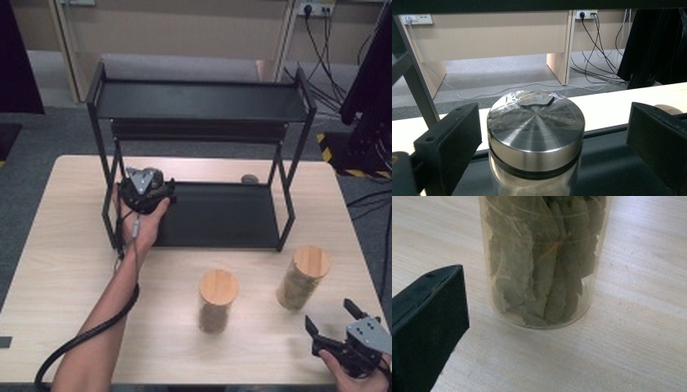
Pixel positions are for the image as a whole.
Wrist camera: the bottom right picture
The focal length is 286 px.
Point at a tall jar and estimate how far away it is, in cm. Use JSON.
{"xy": [543, 212], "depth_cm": 12.1}
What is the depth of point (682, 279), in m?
0.208
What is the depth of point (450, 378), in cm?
13.3
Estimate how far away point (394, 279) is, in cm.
18.1
